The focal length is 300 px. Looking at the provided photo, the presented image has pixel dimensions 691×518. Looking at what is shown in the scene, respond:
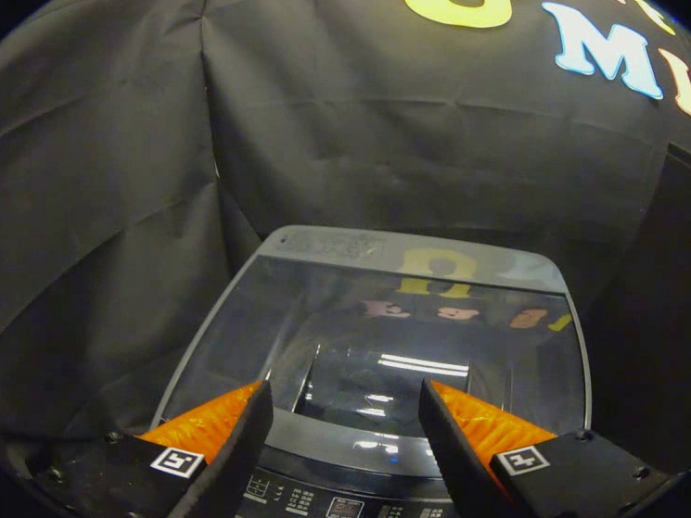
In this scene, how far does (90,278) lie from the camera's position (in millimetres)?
459

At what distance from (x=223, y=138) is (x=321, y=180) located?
0.266 meters

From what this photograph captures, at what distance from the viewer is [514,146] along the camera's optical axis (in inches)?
24.05

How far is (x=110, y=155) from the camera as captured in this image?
42.8 centimetres

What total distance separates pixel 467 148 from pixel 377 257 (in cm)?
50.2

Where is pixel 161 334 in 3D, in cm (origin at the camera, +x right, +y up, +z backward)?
(-44.0, -20.3, -60.9)

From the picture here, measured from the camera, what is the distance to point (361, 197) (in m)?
0.727

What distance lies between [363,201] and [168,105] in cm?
53.3

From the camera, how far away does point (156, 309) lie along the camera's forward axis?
0.591 m

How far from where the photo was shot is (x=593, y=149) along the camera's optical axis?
54.2cm

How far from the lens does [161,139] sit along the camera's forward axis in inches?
20.06

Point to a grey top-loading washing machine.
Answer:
(390, 258)

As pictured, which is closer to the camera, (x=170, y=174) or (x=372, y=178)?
(x=170, y=174)

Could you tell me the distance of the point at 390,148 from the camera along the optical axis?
66.7 cm

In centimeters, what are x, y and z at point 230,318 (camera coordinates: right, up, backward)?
(-11.9, -6.9, -29.3)

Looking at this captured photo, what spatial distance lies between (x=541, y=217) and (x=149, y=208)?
93.8cm

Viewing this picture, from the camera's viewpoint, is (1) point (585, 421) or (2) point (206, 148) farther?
(2) point (206, 148)

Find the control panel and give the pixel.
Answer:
(343, 508)
